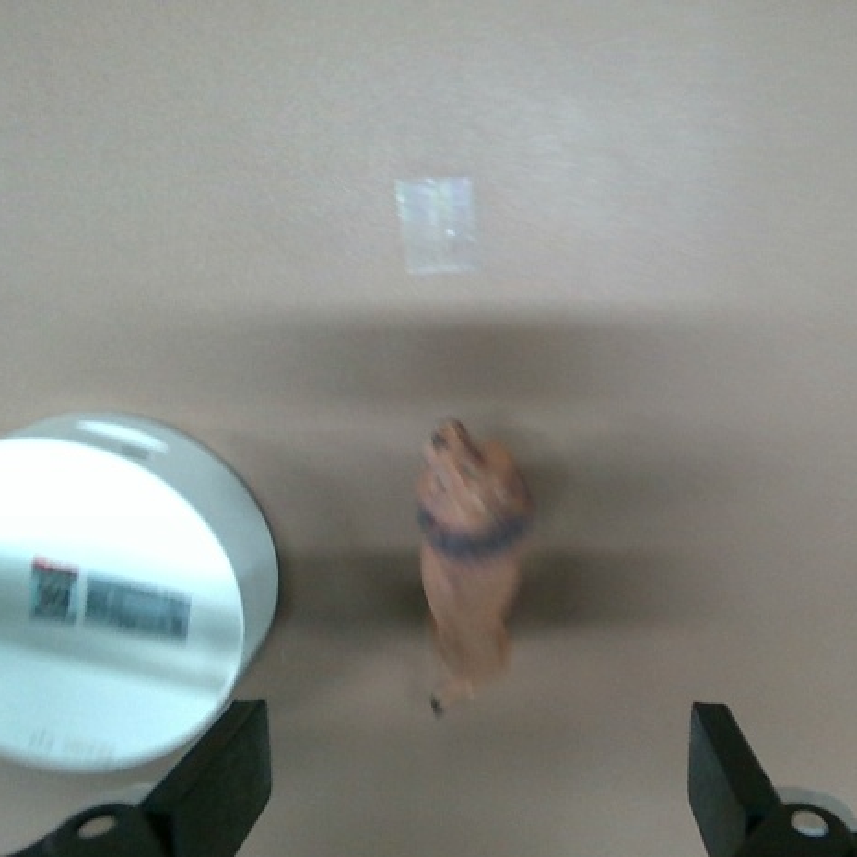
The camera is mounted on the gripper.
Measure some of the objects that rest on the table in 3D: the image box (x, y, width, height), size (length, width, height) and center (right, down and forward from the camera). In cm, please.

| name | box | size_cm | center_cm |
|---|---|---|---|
| brown dog figurine | [417, 420, 117, 295] | [11.8, 3.1, 7.0] | [1.4, 5.3, 23.2] |

